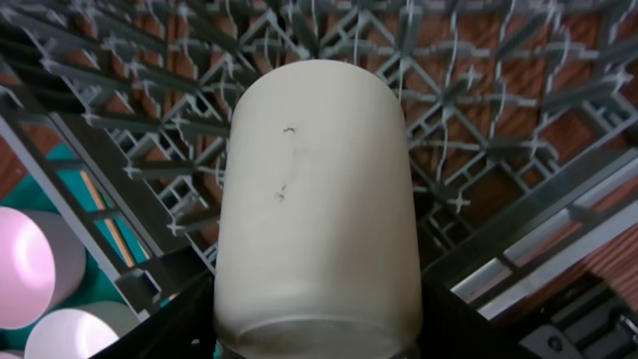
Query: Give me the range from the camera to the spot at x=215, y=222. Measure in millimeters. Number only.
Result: 311
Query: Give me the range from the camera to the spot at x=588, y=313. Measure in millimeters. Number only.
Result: 242
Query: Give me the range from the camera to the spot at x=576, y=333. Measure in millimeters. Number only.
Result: 239
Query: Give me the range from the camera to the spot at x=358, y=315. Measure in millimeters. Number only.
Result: 75
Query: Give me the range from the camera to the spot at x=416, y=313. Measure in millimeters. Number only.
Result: 85
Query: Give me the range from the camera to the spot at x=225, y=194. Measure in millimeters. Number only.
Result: 101
